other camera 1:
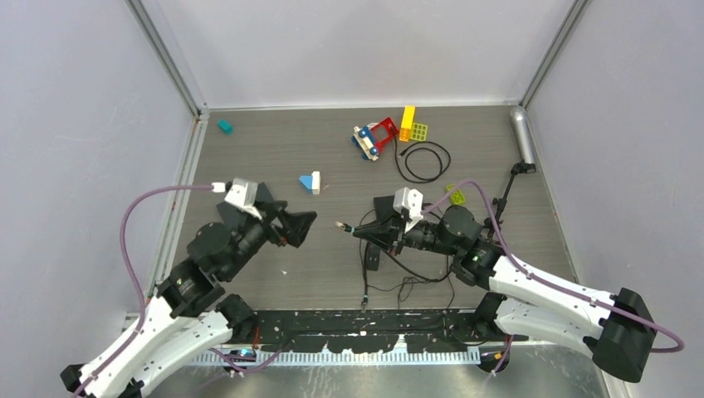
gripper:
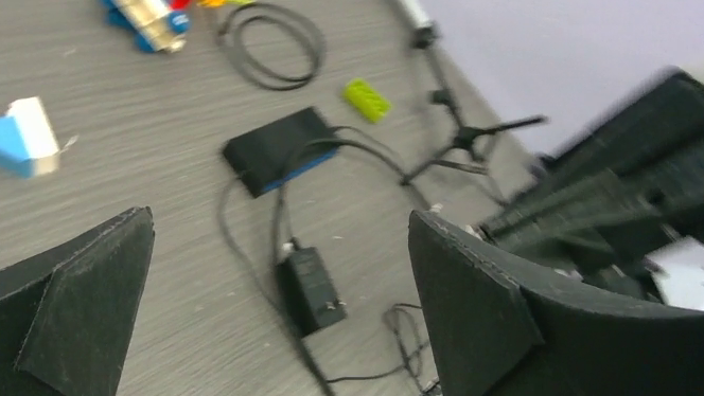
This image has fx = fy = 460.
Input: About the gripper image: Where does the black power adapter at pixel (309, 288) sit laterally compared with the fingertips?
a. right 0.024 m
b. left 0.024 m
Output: a.
